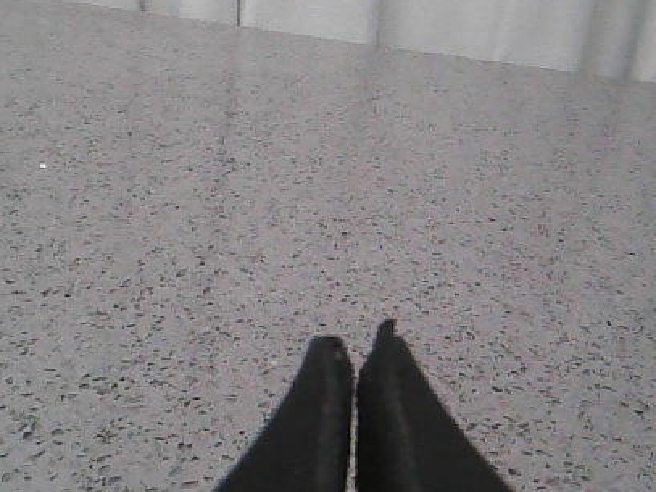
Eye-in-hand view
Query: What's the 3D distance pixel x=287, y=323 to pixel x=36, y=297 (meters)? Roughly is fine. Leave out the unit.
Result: 0.08
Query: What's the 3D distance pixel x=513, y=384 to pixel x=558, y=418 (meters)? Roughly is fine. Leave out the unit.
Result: 0.02
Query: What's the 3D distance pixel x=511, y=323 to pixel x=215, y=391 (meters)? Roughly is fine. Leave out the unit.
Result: 0.11
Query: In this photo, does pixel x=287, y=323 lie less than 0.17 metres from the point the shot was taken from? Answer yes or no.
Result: no
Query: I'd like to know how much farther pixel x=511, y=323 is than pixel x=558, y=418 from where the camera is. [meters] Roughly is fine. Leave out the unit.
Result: 0.04
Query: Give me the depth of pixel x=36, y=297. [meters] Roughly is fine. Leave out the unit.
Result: 0.27
